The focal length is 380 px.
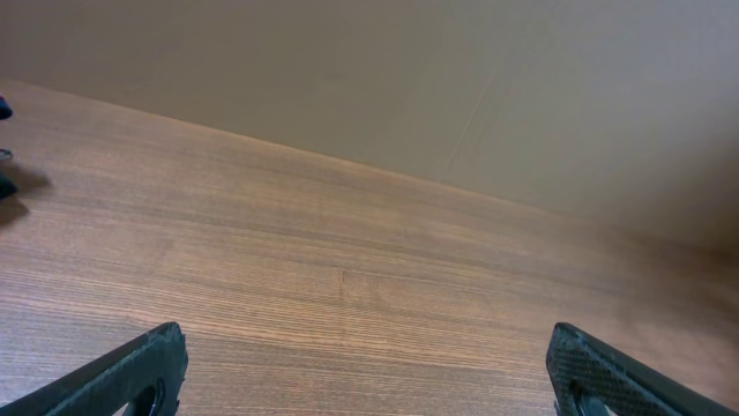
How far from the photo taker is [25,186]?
347 mm

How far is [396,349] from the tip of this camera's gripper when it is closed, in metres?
0.242

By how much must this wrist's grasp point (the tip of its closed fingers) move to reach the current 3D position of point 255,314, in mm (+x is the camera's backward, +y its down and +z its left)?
(-210, 53, 93)

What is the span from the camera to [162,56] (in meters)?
0.520

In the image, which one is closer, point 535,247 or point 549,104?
point 535,247

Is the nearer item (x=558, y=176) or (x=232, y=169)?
(x=232, y=169)

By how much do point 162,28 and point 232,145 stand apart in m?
0.177

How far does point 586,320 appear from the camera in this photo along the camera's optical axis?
446 millimetres

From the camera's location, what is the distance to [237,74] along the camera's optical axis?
1.782ft

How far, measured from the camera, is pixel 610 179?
70.6 cm

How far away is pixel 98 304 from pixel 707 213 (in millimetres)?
1039

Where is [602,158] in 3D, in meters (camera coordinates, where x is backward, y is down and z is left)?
(-0.680, -0.092, -0.423)

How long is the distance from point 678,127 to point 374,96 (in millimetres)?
549

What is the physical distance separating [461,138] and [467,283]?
286 millimetres

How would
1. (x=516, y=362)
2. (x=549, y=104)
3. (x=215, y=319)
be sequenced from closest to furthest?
(x=215, y=319) → (x=516, y=362) → (x=549, y=104)

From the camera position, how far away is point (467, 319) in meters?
0.382

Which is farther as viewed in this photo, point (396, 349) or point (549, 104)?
point (549, 104)

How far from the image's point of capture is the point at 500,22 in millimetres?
538

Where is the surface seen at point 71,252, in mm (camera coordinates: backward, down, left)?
(-301, 35, 243)

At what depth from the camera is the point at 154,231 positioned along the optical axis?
34.9 centimetres

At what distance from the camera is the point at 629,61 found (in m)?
0.587

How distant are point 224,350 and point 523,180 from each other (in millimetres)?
590

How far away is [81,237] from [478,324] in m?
0.374

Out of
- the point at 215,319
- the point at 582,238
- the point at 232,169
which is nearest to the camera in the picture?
the point at 215,319

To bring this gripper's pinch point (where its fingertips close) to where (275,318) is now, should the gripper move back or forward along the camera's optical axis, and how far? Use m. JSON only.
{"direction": "forward", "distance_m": 0.214}

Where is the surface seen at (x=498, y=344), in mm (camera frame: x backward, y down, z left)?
(-364, 133, -125)

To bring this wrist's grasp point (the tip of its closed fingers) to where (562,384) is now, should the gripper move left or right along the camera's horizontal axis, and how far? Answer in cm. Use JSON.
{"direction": "right", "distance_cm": 4.7}
